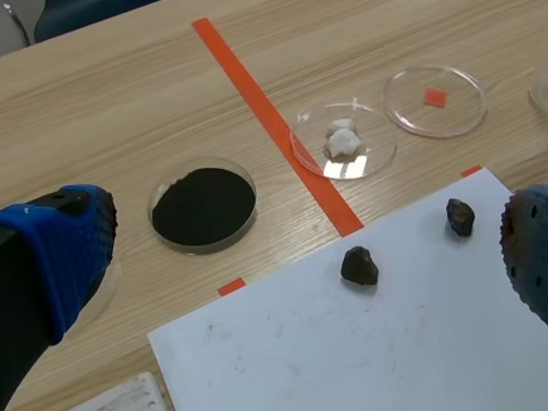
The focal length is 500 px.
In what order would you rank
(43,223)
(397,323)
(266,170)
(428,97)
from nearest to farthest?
(43,223) → (397,323) → (266,170) → (428,97)

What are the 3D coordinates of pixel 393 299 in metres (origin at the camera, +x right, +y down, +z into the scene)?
(0.083, 0.066, 0.346)

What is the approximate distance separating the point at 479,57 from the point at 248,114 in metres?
0.235

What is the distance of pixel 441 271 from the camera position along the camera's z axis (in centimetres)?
35.7

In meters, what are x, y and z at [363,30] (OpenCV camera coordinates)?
(0.094, -0.184, 0.526)

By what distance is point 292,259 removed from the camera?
0.370m

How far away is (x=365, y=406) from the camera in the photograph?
304 mm

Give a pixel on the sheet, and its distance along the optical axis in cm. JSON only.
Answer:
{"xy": [389, 380], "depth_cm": 31.3}

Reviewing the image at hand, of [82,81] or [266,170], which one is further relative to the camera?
[82,81]

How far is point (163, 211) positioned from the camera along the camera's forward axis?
1.313 ft

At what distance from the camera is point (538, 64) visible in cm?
43.6

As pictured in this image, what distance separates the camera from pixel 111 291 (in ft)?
1.189

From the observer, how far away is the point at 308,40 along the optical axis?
0.522 meters

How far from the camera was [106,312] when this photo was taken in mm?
353

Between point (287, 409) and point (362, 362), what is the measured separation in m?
0.057

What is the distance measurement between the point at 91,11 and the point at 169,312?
0.948 metres

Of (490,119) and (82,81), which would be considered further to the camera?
(82,81)

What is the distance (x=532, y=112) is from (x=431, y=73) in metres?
0.098
